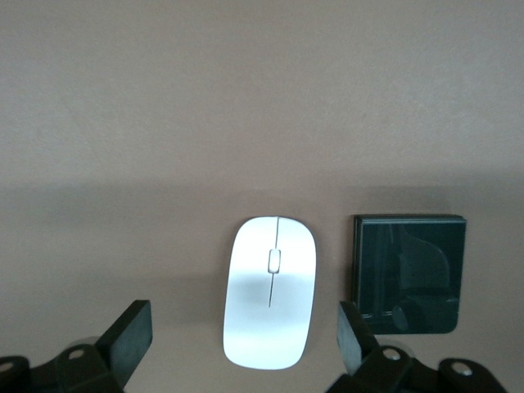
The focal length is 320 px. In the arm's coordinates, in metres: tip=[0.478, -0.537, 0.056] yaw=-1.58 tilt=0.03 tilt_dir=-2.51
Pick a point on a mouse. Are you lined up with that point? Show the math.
Mouse: pixel (273, 254)
Spot straight below the gripper: (247, 290)
Gap right in the picture: about 0.017 m
Gap up in the picture: about 0.023 m
Picture right, in the arm's axes = (cos(yaw), sin(yaw)) = (cos(-1.58), sin(-1.58)) = (-0.009, -1.000)
Picture up, in the arm's axes = (-sin(yaw), cos(yaw)) = (1.000, -0.009)
Move = gap right * picture right + gap up * picture up = 0.017 * (-0.009, -1.000) + 0.023 * (1.000, -0.009) = (0.023, -0.017) m
New position = tip + move = (0.478, -0.537) + (0.023, -0.017) = (0.501, -0.554) m
Length of the move = sqrt(0.023^2 + (-0.017)^2) = 0.029 m
Lined up (within 0.02 m)? 0.029 >= 0.02, so no
